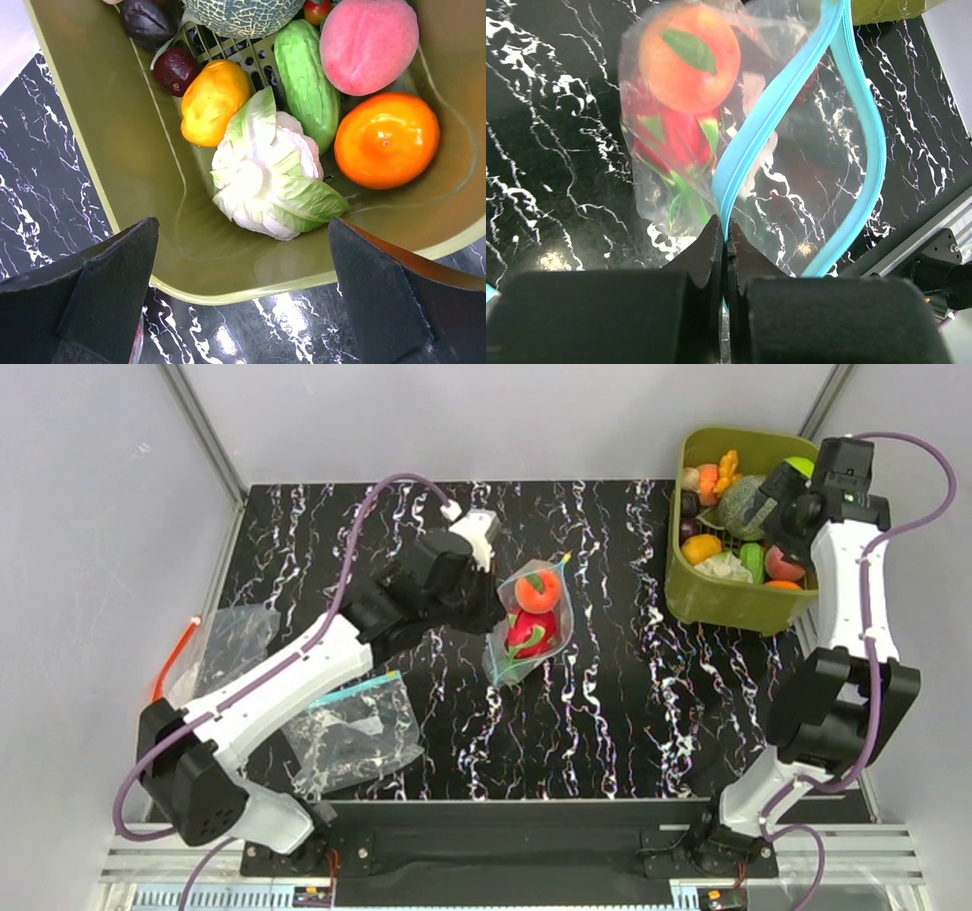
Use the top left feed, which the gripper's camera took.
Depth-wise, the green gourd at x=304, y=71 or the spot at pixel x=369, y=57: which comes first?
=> The spot at pixel x=369, y=57 is nearer.
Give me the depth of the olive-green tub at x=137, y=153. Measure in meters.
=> Maybe 0.274 m.
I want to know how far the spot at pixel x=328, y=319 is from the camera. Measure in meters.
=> It's about 0.369 m away.
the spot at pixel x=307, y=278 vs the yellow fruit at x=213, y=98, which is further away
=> It would be the yellow fruit at x=213, y=98.
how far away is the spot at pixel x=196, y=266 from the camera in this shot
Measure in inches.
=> The depth is 10.0 in.
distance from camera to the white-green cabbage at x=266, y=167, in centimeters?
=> Somewhere near 25.0 cm.
